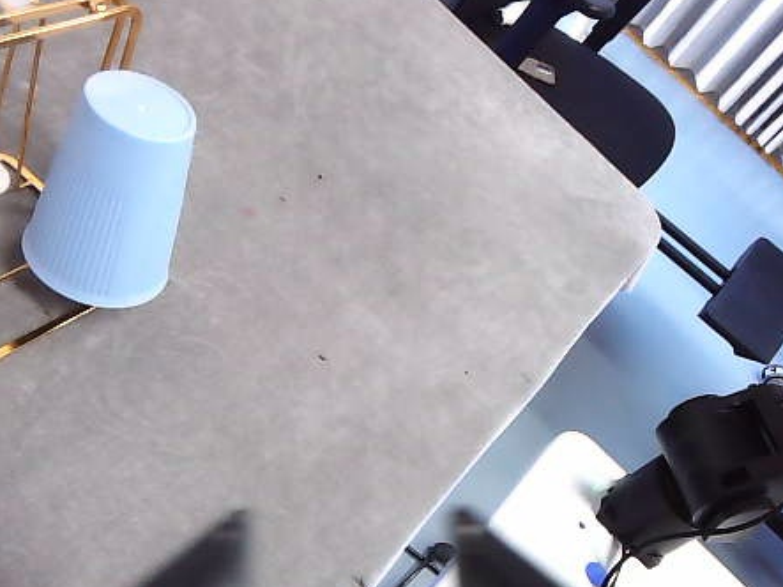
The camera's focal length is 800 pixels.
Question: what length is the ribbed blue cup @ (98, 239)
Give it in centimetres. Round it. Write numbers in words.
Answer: thirteen centimetres

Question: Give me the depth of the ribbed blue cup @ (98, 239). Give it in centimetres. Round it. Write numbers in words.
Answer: forty-three centimetres

